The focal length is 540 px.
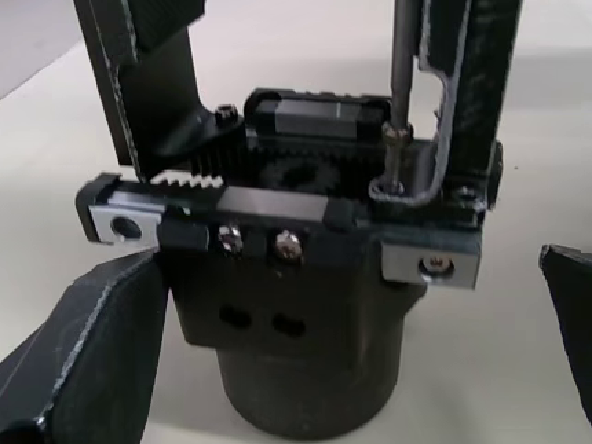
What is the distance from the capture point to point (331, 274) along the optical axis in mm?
83

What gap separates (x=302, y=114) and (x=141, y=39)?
0.131 feet

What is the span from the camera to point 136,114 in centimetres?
9.6

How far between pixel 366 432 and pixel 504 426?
0.107 feet

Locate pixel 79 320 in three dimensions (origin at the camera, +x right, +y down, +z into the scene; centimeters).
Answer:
(-2.8, 1.3, 7.0)

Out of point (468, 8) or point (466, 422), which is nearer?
point (468, 8)

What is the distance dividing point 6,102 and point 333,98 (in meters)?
0.248

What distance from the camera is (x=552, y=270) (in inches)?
3.80

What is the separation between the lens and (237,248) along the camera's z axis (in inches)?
3.42

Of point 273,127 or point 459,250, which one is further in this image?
point 273,127

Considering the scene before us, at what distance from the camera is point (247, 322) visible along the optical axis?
97 mm

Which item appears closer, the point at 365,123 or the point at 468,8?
the point at 468,8

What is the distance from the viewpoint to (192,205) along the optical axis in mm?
94

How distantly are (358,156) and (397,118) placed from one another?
22 mm

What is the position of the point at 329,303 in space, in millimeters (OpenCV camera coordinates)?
(5, 13, 87)

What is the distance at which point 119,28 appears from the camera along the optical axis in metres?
0.081

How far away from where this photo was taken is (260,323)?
0.094 metres

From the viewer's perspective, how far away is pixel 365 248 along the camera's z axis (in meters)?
0.082

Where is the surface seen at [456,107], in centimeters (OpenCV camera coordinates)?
(2.3, -1.7, 7.8)

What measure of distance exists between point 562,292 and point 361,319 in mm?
36
